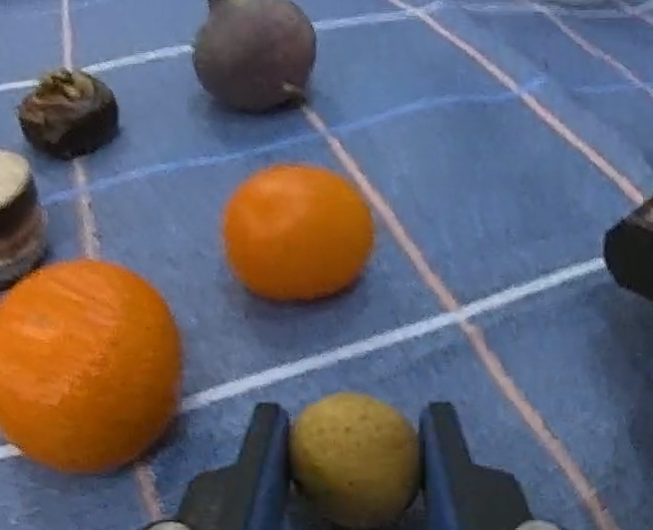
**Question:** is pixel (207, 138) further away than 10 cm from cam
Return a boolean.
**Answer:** true

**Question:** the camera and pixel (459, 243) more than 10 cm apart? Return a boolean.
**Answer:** true

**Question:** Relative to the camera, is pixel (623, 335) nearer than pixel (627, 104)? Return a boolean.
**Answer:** true

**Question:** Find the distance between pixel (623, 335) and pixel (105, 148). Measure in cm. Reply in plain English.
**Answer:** It comes to 19 cm.

